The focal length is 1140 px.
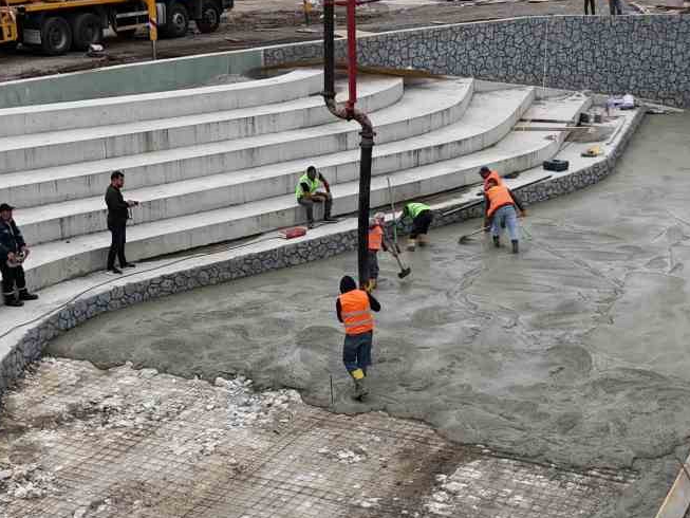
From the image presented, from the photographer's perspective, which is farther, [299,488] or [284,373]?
[284,373]

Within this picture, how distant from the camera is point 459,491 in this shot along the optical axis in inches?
369

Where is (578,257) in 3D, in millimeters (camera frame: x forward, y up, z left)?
(15481, 23, -3202)

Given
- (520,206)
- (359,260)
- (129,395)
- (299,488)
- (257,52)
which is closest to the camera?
(299,488)

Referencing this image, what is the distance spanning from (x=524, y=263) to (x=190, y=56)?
30.6 ft

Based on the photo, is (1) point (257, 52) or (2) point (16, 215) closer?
(2) point (16, 215)

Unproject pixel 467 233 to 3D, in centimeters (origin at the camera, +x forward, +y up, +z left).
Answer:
(1659, 38, -180)

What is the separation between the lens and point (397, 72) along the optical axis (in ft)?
78.6

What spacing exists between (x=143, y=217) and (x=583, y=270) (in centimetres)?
588

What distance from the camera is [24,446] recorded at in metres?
10.2

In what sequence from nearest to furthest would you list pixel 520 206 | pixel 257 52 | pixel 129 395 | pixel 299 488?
1. pixel 299 488
2. pixel 129 395
3. pixel 520 206
4. pixel 257 52

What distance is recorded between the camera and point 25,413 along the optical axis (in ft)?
35.8

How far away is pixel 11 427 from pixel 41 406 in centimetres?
47

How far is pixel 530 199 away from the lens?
1844 centimetres

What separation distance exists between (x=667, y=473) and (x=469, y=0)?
29136mm

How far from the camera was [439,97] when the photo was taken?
22.1 metres

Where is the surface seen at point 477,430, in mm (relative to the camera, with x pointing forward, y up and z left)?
(10339, -1562, -1206)

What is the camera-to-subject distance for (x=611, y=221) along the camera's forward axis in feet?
56.8

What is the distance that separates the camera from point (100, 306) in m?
13.3

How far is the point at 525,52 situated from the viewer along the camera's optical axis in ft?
89.2

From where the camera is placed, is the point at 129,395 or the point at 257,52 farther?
the point at 257,52

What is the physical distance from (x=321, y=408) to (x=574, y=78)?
738 inches

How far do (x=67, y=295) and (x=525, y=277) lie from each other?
5705 millimetres
